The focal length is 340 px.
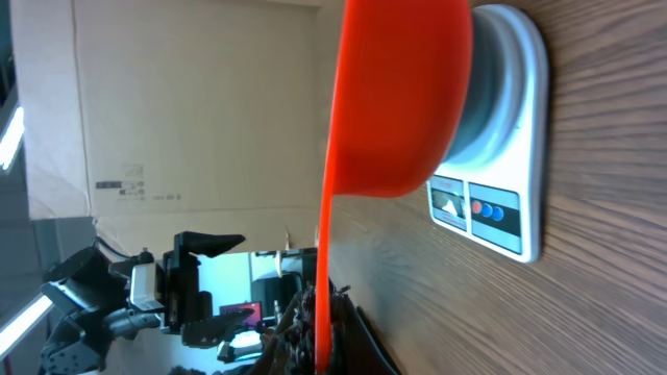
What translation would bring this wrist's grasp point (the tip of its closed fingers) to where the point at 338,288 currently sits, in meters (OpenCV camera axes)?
(0.022, 0.253, 0.861)

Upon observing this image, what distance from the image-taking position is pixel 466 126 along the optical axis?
10.44 inches

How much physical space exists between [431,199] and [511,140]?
0.488ft

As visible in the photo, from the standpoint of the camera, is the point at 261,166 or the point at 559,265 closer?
the point at 559,265

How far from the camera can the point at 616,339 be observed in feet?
0.741

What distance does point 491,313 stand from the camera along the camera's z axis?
13.58 inches

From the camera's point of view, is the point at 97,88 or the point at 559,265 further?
the point at 97,88

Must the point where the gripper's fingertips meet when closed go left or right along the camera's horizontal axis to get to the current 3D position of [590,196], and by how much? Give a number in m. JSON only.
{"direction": "right", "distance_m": 0.185}

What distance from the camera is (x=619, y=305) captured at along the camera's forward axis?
22.3cm

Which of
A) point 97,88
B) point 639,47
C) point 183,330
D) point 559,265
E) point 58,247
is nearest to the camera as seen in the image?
point 639,47

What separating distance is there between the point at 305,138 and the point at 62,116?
0.656 metres

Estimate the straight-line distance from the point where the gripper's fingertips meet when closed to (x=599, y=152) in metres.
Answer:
0.236

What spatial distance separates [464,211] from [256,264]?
383.7cm

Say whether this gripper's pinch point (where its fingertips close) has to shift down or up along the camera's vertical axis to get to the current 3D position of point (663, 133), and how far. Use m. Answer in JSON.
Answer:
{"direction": "up", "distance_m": 0.065}

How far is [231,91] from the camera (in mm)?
983

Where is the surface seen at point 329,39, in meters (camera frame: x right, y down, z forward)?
(-0.002, -0.386, 0.884)

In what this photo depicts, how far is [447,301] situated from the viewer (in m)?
0.421

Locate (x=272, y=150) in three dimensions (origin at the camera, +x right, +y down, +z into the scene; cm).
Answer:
(-18.3, -11.2, 106.7)

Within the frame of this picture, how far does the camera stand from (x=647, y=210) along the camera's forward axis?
20.4 centimetres

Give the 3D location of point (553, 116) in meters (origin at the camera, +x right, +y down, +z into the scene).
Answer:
(0.174, -0.055, 0.262)

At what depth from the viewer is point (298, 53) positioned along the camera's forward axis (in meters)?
1.012

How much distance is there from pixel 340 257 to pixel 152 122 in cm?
64.1

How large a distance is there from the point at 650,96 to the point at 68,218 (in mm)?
1181

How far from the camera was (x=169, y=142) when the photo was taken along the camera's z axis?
0.962 meters

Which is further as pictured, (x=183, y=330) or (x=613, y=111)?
(x=183, y=330)

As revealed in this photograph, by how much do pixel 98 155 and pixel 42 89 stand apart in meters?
0.201

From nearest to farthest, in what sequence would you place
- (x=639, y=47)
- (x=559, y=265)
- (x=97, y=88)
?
(x=639, y=47) < (x=559, y=265) < (x=97, y=88)
